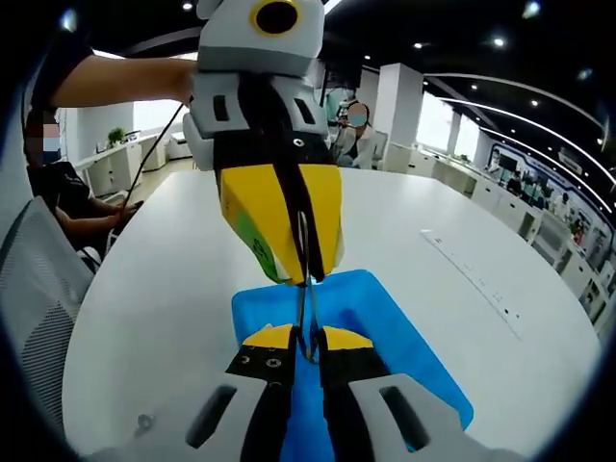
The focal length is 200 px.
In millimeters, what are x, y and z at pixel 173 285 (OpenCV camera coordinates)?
(-158, 58, 193)

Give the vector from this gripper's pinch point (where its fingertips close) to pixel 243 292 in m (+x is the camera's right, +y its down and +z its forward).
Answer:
(-0.053, -0.020, 0.016)

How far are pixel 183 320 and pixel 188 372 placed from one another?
56 millimetres

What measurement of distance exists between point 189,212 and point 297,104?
32.7 centimetres

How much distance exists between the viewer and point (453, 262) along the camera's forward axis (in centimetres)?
29.2

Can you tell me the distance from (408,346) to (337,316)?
3.14 inches

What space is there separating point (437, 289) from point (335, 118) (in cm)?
185.6

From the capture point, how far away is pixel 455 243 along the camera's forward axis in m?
0.351

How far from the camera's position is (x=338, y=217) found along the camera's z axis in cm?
8.2

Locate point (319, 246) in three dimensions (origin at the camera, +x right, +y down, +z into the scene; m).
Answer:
(0.003, 0.004, 0.075)

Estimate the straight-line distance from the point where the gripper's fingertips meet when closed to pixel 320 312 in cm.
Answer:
5.8

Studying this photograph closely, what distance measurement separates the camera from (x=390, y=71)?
2965 millimetres

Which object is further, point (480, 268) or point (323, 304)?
point (480, 268)

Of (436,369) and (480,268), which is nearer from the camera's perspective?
(436,369)

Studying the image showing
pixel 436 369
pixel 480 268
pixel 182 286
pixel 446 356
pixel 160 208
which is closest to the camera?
pixel 436 369

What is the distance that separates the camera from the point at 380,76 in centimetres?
325.9

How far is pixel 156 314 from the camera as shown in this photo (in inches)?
6.13

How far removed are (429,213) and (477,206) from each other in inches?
18.07

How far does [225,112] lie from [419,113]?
4844 mm

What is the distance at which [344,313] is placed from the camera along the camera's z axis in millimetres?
191

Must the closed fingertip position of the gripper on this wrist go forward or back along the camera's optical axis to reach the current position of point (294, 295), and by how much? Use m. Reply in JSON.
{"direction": "forward", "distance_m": 0.033}

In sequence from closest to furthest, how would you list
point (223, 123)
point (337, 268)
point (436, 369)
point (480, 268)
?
point (223, 123) < point (436, 369) < point (337, 268) < point (480, 268)

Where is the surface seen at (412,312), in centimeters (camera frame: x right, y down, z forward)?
(11.9, 8.9, 20.1)

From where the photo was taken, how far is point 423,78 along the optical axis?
289.9 cm

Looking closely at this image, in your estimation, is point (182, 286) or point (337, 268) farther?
point (337, 268)

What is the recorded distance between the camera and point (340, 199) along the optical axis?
0.278 ft

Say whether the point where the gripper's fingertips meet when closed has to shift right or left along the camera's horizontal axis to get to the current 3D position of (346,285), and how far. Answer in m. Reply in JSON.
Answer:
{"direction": "right", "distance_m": 0.029}
